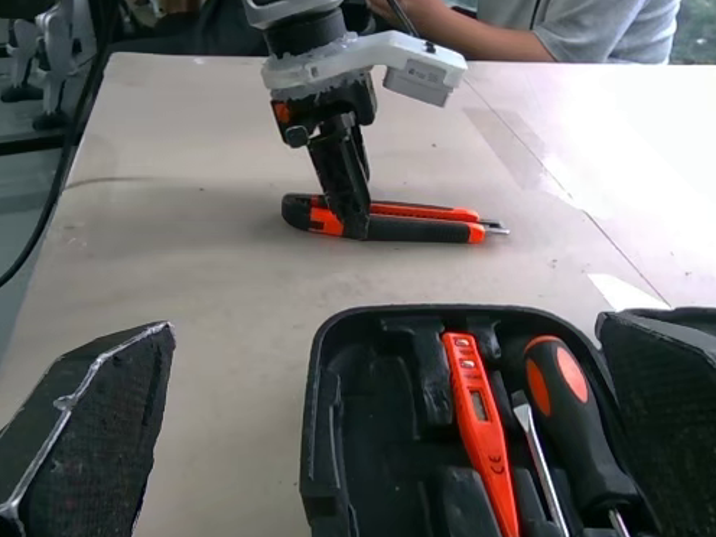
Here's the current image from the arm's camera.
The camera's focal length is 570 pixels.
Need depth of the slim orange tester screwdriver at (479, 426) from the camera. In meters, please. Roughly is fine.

0.23 m

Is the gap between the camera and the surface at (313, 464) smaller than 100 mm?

nope

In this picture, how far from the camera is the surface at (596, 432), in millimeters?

229 mm

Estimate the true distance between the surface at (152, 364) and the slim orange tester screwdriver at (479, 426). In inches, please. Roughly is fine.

7 in

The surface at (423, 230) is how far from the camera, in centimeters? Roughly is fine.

36 cm

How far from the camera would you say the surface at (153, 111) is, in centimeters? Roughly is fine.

48 cm

